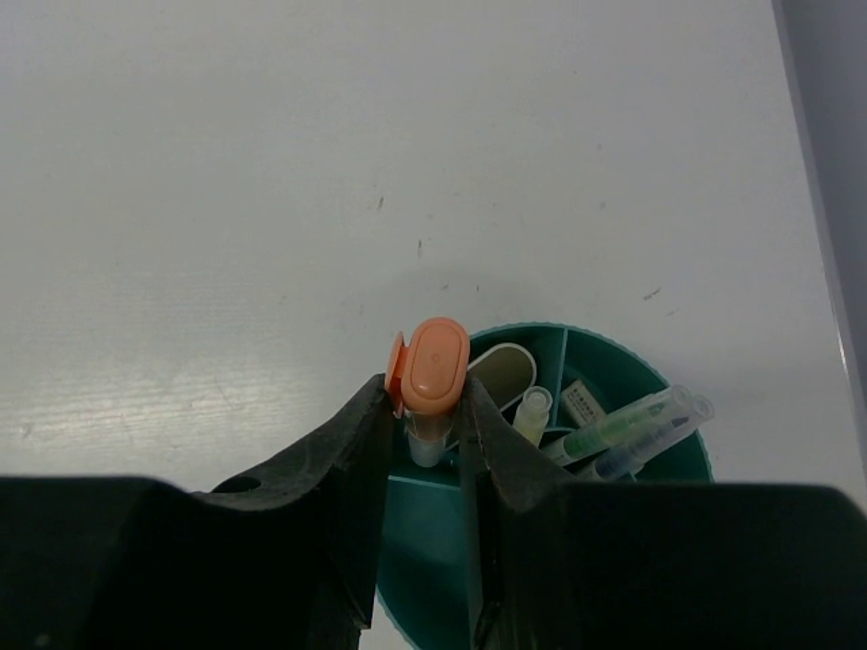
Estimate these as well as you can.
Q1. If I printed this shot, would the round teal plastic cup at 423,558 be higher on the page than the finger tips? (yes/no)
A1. No.

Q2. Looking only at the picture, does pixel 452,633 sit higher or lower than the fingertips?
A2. Lower.

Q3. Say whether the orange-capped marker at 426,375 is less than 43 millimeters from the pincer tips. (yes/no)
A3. Yes.

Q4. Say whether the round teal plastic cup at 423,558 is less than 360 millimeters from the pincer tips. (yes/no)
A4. Yes.

